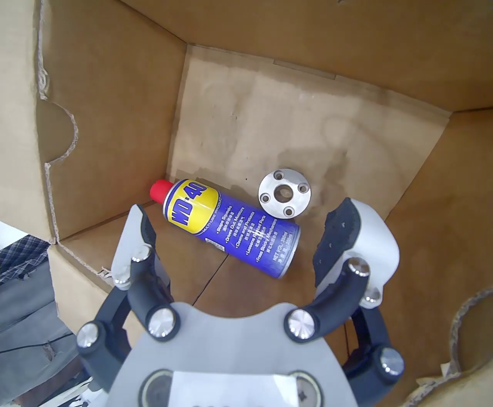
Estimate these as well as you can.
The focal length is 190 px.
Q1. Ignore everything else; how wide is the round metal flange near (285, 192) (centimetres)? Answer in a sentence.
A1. Width-wise, the round metal flange near (285, 192) comes in at 5.5 cm.

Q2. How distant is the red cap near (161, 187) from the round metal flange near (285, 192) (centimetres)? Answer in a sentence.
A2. The 3D distance between the round metal flange near (285, 192) and the red cap near (161, 187) comes to 15.4 cm.

